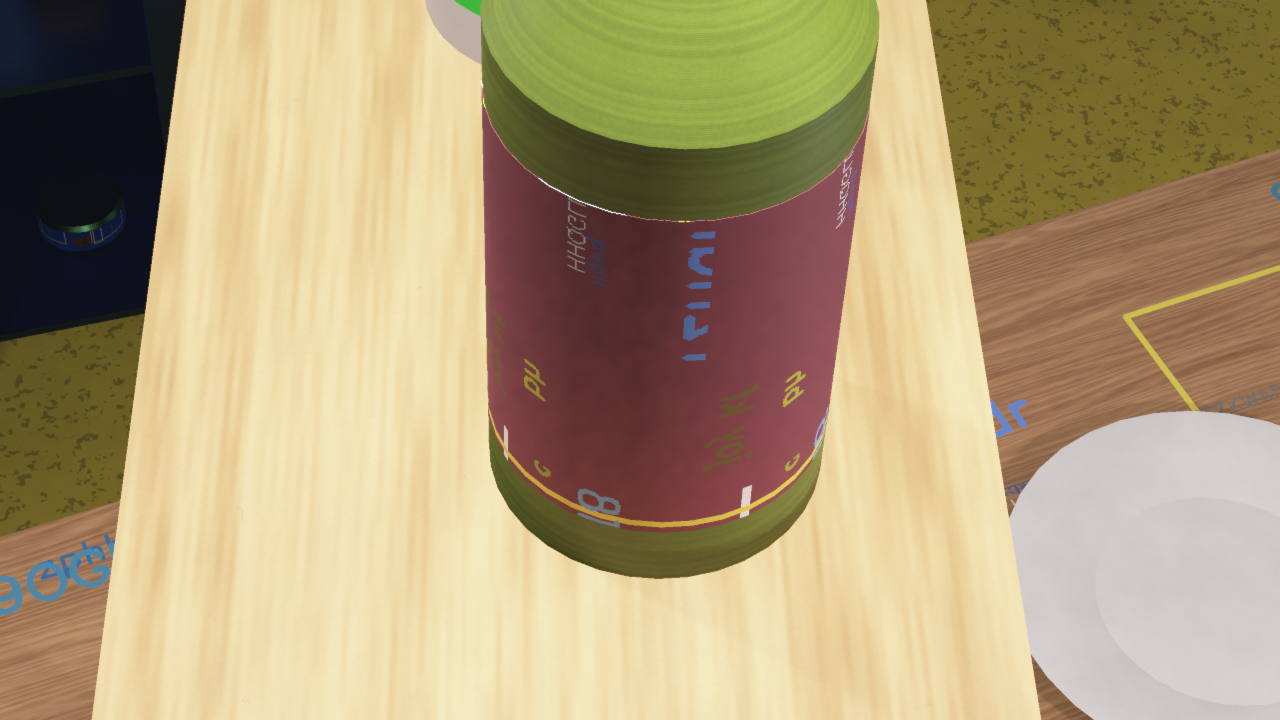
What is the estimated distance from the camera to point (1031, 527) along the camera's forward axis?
3.740ft

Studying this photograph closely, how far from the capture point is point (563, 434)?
18.73 inches

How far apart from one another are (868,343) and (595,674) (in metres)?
0.10

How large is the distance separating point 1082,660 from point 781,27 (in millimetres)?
726

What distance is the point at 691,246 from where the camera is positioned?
0.43m

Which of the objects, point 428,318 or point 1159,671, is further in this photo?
point 1159,671

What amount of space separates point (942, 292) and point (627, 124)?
0.16m

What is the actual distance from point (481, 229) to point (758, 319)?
128 millimetres

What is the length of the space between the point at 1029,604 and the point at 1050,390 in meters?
0.14

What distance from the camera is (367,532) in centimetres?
50.6

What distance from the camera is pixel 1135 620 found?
1119mm

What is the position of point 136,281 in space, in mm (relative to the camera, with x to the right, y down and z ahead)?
(-490, -76, 2482)

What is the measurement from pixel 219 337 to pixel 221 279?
1.7 centimetres

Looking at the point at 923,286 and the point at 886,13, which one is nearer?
the point at 923,286

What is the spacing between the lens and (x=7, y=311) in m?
2.45

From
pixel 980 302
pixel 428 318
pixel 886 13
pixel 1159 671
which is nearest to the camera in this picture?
pixel 428 318

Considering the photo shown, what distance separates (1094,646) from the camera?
1103 mm

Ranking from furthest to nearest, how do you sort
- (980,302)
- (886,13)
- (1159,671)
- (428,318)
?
(980,302) > (1159,671) > (886,13) > (428,318)

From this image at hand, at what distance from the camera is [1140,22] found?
2799 millimetres

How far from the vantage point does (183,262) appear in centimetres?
55.3

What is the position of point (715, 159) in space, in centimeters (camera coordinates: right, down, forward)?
(1.2, -3.3, 41.5)

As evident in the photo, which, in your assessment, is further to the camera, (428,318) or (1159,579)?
(1159,579)

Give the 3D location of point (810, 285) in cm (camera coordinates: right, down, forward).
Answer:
(3.0, -1.3, 45.3)
